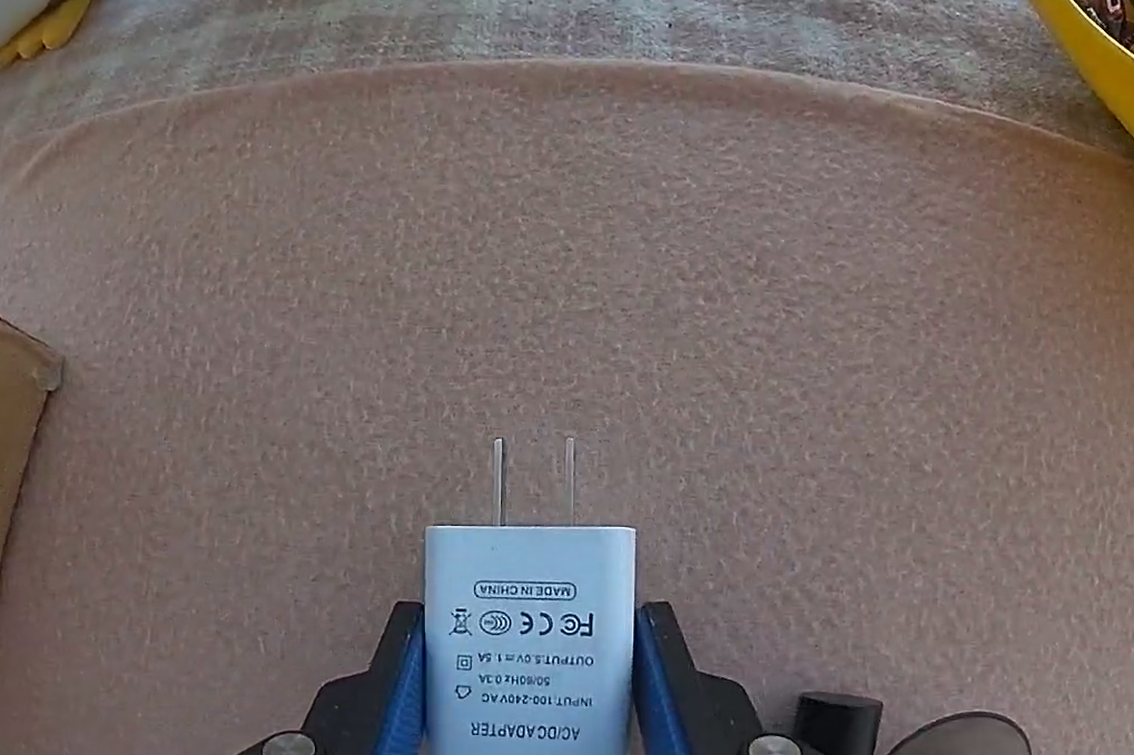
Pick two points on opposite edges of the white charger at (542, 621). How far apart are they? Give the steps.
True span ≈ 3.3 cm
Edges: (425, 619), (633, 623)
Apparent span = sqrt((633 - 425)^2 + (623 - 619)^2) = 208 px
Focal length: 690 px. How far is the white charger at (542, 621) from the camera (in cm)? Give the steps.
Depth = focal length * true span / apparent span = 690 * 3.3 / 208 = 10.9 cm
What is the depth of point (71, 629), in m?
0.142
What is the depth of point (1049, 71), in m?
0.144
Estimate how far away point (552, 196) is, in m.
0.150
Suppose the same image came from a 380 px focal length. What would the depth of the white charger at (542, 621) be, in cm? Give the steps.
Depth = focal length * true span / apparent span = 380 * 3.3 / 208 = 6.0 cm
